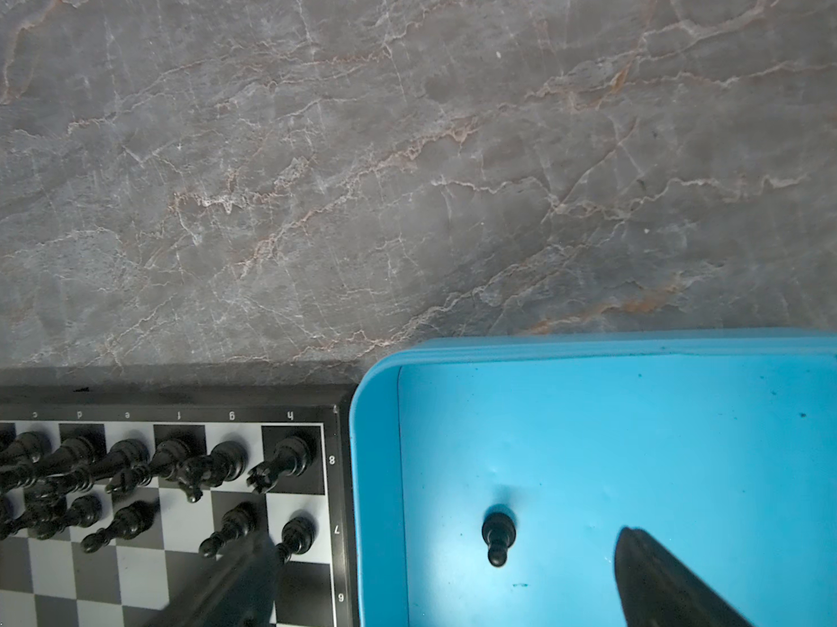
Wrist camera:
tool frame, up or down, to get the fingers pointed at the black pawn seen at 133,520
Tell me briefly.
Shift down.
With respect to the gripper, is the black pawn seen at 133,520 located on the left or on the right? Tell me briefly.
Should be left.
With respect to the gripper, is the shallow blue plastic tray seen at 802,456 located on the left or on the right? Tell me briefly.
Should be right.
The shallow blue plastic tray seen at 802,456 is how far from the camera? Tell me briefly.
It's about 15.2 cm away.
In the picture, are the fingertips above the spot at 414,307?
No.
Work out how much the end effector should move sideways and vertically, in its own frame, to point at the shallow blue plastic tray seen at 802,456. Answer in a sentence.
It's 14.5 cm to the right and 2.2 cm down in the gripper's frame.
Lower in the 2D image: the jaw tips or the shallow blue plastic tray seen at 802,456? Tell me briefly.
In the 2D image, the jaw tips appear lower than the shallow blue plastic tray seen at 802,456.
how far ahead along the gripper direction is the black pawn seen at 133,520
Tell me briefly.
Looks like 7.4 cm.
